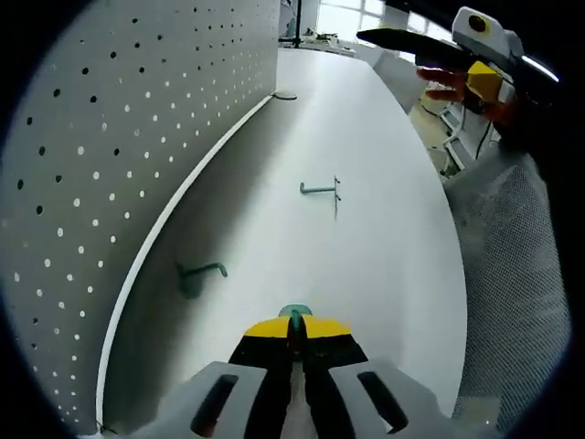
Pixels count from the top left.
Question: How far off is the white tabletop at (383, 229) from whoever took this picture? Use centimeters.
Answer: 19.8 cm

Question: Depth to the spot at (369, 94), please. Use centimeters.
Answer: 46.7 cm

Question: What's the camera depth reading for the spot at (407, 317)? Use centimeters.
Answer: 14.5 cm

Question: Tell me the distance from the viewpoint to the spot at (217, 290). Use centimeters.
Answer: 15.1 cm

Question: Tell me if the spot at (358, 144) is nearer to the camera than 20 cm. Write 1 for yes and 0 for no.
Answer: 0

Question: Assess if the spot at (279, 91) is at a larger distance from the camera than the spot at (149, 166). Write 1 for yes and 0 for no.
Answer: 1

